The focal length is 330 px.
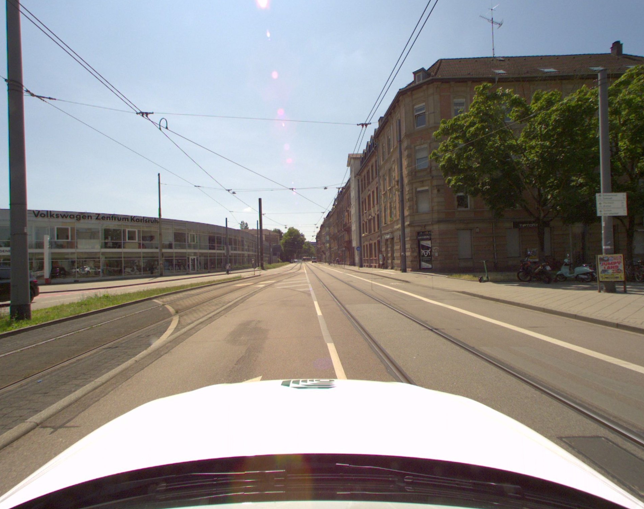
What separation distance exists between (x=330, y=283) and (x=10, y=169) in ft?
50.6

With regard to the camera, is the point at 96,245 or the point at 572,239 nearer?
the point at 572,239

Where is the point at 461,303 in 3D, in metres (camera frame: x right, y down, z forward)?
(4.48, 1.57, 10.83)

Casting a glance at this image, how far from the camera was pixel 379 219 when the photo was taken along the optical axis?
38.8 meters

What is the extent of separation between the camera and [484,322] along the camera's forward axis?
7687 millimetres

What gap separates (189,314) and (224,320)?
5.74 feet

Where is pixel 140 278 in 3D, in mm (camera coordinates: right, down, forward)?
(-21086, 2705, 36546)

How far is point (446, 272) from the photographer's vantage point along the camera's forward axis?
87.4ft

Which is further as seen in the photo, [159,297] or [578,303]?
[159,297]

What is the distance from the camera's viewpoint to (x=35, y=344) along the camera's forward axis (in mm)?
5967

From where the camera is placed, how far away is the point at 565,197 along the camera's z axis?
63.4 ft

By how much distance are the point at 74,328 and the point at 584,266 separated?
20720 millimetres

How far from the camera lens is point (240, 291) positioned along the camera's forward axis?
51.8 feet

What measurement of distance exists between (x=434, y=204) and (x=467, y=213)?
2.84m

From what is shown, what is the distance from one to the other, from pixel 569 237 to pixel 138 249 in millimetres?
42574

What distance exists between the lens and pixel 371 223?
43.9m

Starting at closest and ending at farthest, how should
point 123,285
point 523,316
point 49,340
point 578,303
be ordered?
point 49,340 → point 523,316 → point 578,303 → point 123,285

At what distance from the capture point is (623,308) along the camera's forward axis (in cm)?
856

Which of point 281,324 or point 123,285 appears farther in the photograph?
point 123,285

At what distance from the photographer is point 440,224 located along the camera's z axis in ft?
87.8

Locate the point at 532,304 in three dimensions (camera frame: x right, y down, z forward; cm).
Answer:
(594, 141, 960)

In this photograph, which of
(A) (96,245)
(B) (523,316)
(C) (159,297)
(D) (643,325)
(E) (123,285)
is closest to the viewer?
(D) (643,325)

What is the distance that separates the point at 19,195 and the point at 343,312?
907 centimetres
